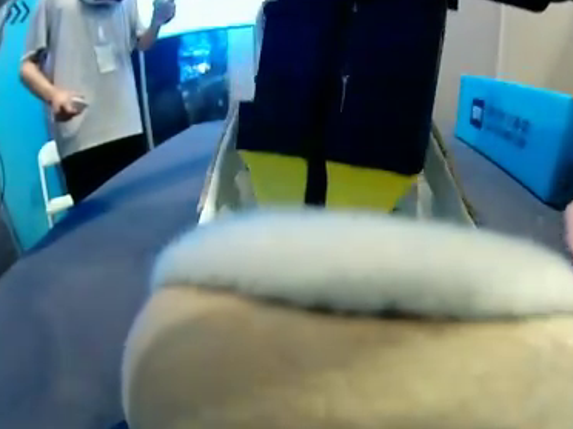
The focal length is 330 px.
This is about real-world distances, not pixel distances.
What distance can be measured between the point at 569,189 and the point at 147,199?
0.524 m

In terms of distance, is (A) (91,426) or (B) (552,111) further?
(B) (552,111)

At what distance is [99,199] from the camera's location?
42.8cm

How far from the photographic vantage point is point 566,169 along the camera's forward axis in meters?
0.279

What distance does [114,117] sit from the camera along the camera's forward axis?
0.925 metres

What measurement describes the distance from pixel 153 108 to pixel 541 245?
6.992 ft

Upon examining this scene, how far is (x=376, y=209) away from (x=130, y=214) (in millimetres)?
344

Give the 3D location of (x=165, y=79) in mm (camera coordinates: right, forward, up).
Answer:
(-803, 1886, 900)

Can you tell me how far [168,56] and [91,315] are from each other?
6.694ft

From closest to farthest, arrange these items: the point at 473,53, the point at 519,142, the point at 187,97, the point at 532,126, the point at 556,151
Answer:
the point at 556,151
the point at 532,126
the point at 519,142
the point at 473,53
the point at 187,97

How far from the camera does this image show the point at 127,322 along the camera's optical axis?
0.616ft

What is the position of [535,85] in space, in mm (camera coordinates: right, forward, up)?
(1368, 1391, 864)

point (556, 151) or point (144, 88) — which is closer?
point (556, 151)

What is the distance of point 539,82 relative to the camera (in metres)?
1.379

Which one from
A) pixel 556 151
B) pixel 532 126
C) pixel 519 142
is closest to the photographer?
pixel 556 151

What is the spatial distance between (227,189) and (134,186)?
403 millimetres

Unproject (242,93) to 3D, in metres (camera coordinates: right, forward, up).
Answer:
(-0.303, 1.993, 0.790)

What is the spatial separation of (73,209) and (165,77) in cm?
178.0

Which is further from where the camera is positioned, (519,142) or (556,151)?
(519,142)

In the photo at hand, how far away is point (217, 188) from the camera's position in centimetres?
9.9

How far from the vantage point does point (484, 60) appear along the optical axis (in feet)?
4.585

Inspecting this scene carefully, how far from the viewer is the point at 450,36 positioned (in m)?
1.426

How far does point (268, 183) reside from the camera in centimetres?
8.5
